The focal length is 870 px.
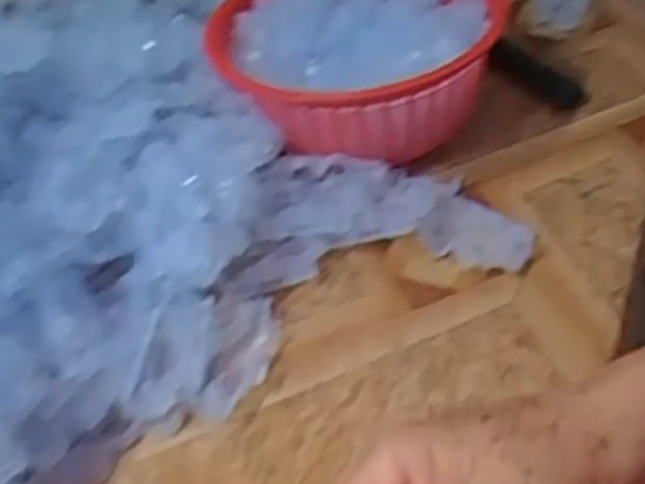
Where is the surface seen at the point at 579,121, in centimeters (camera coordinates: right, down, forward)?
(16.8, -7.9, 55.4)

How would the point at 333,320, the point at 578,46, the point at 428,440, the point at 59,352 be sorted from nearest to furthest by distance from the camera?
the point at 428,440 < the point at 59,352 < the point at 333,320 < the point at 578,46

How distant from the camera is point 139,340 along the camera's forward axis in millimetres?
442

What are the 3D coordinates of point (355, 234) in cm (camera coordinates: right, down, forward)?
(1.9, -0.5, 48.6)

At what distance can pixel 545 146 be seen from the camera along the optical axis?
53.9cm

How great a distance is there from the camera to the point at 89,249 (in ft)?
1.466

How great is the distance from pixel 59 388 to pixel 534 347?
0.225 m

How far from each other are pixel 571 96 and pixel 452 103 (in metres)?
0.111

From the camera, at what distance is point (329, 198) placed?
49.9 centimetres

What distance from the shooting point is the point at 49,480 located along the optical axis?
15.78 inches

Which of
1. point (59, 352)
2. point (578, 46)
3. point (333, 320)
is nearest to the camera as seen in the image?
point (59, 352)

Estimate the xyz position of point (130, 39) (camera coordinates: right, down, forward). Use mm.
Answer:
(-127, -134, 568)

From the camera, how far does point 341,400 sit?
0.420 metres

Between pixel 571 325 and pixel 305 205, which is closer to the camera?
pixel 571 325

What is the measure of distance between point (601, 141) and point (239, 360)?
0.264 meters

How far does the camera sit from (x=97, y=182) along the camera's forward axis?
46.5 cm

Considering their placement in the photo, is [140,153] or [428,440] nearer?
[428,440]

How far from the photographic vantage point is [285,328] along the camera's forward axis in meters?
0.455

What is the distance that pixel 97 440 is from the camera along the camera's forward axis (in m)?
0.414

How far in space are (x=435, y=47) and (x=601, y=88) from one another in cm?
12.9

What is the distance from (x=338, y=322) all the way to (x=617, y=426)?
6.92 inches

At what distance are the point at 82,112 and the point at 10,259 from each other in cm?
12.3

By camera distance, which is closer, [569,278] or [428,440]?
[428,440]
